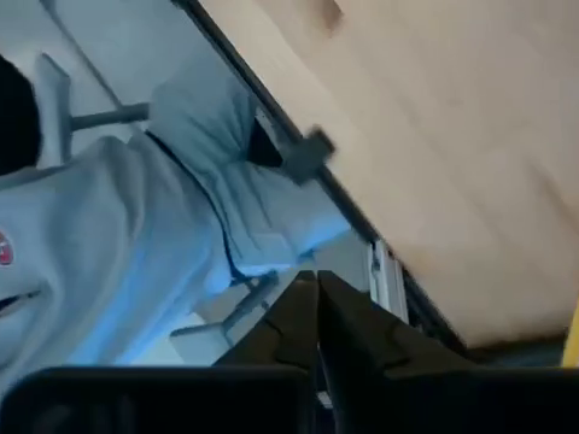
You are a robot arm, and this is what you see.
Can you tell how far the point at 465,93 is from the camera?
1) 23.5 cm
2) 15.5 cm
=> 1)
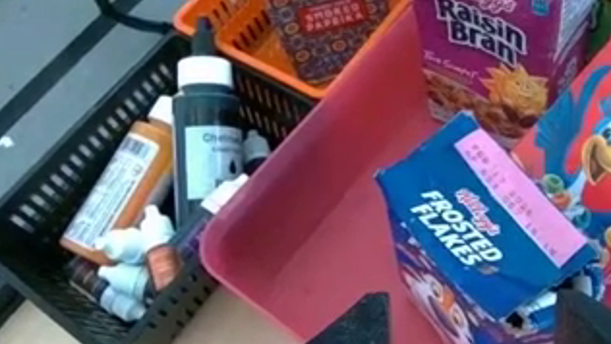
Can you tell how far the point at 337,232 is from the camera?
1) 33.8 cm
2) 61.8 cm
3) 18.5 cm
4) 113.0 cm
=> 1)
